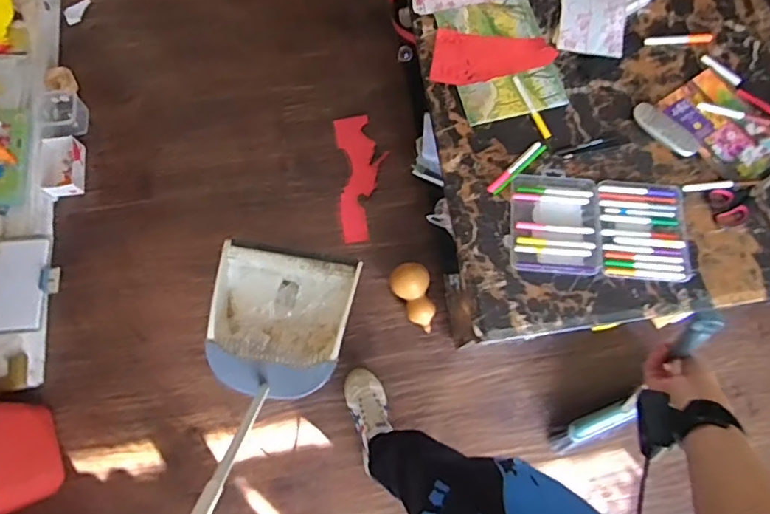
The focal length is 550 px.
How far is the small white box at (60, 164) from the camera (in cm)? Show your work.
Edge pixels: (63, 136), (63, 198)
Actual size ~ 16.6 cm
Size in pixels = 198 - 136 = 62 px
Distance from the camera = focal length * actual size / size in pixels = 550 * 16.6 / 62 = 147.3 cm
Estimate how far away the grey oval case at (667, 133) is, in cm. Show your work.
Edge pixels: (634, 107), (697, 154)
Actual size ~ 15.8 cm
Size in pixels = sqrt((697 - 634)**2 + (154 - 107)**2) = 79 px
Distance from the camera = focal length * actual size / size in pixels = 550 * 15.8 / 79 = 110.0 cm
